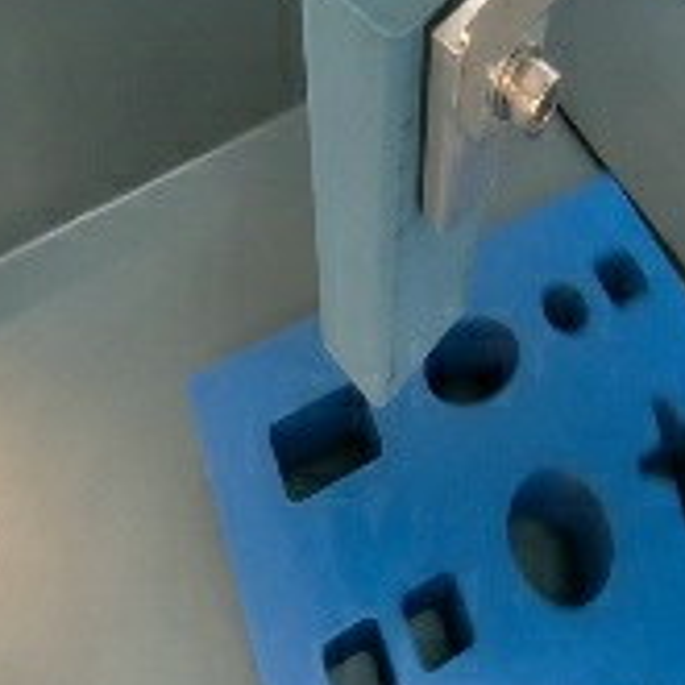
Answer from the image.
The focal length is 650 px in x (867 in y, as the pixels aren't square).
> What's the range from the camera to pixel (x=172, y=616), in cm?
29.7 centimetres.
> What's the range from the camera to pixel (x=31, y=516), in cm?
31.2 centimetres.
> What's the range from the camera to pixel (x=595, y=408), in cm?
28.1 centimetres.
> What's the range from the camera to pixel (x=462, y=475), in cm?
27.0 centimetres.
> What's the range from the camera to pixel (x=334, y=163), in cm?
13.9 centimetres.
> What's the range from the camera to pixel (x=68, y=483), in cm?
31.8 centimetres.
